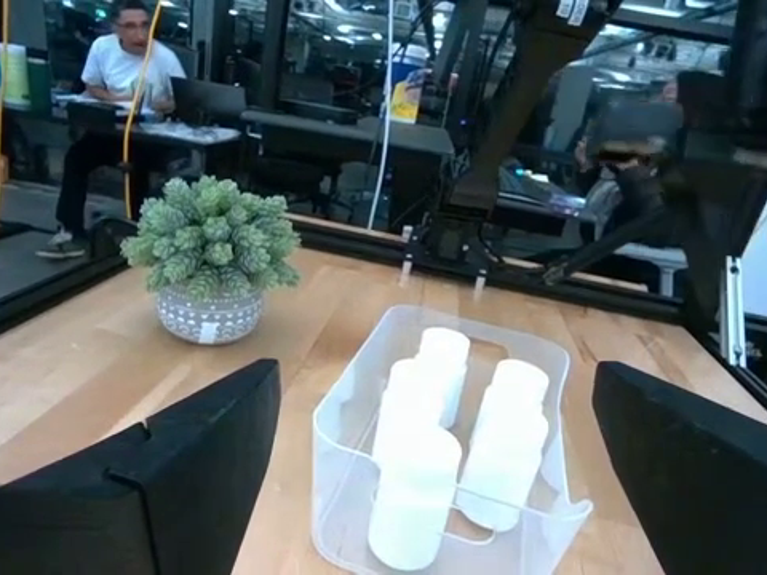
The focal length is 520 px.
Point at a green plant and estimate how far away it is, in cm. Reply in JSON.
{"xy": [214, 241], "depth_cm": 41.2}
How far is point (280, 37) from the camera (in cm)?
105.2
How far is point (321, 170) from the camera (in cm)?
130.5
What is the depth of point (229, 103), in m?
2.187
